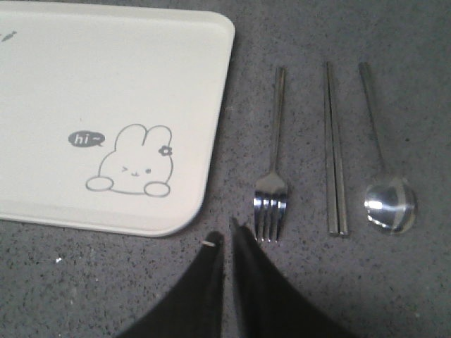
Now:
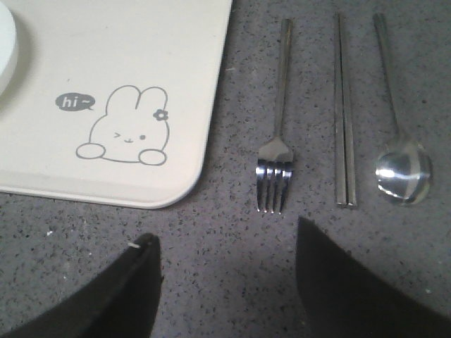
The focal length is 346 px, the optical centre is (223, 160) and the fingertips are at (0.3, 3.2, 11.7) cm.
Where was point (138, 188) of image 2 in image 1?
[143, 218]
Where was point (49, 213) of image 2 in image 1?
[59, 241]
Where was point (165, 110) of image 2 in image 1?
[169, 146]
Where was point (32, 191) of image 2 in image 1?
[44, 220]
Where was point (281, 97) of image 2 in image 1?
[276, 135]
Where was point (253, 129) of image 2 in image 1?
[250, 164]
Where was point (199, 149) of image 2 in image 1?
[200, 182]
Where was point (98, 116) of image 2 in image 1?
[107, 152]
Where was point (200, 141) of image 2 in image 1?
[201, 174]
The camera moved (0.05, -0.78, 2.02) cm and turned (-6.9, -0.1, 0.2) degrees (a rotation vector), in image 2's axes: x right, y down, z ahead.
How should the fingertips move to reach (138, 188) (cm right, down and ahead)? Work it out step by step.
In image 1: (143, 218)
Lens distortion: small
With the camera's turn undone = (143, 218) rotated by (6.9, 0.1, -0.2) degrees = (145, 176)
Disparity in y = 176 - 188 = -12 px
Pixels from centre = 176 - 160 = 16 px
Depth = (focal length × move down - pixels from centre × move ahead) / disparity = (346 × (-0.78) - 16 × 2.02) / (-12) = (-269.88 - 32.32) / (-12) = -302.2 / (-12) = 25.2 cm
Right of the camera = (x - centre x) × depth / focal length = (138 - 223) × 25.2 / 346 = -6.2 cm
Down from the camera = (y - centre y) × depth / focal length = (188 - 160) × 25.2 / 346 = 2.0 cm
From the fingertips = (right, down, depth) - fingertips = (-6.2, 2.0, 25.2) - (0.3, 3.2, 11.7) = (-6.5, -1.2, 13.5) cm
Would the fingertips close on that exact spot? no
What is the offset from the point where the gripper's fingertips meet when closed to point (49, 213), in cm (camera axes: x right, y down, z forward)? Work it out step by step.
In image 1: (59, 241)
Lens distortion: small
With the camera's turn undone = (59, 241) rotated by (6.9, 0.1, -0.2) degrees = (63, 199)
Disparity in x = 63 - 49 = 14 px
Pixels from centre = 63 - 223 = -160 px
Depth = (focal length × move right - pixels from centre × move ahead) / disparity = (346 × 0.05 - (-160) × 2.02) / 14 = (17.3 - (-323.2)) / 14 = 340.5 / 14 = 24.3 cm
Right of the camera = (x - centre x) × depth / focal length = (49 - 223) × 24.3 / 346 = -12.2 cm
Down from the camera = (y - centre y) × depth / focal length = (213 - 160) × 24.3 / 346 = 3.7 cm
From the fingertips = (right, down, depth) - fingertips = (-12.2, 3.7, 24.3) - (0.3, 3.2, 11.7) = (-12.5, 0.5, 12.6) cm
Would the fingertips close on that exact spot? no
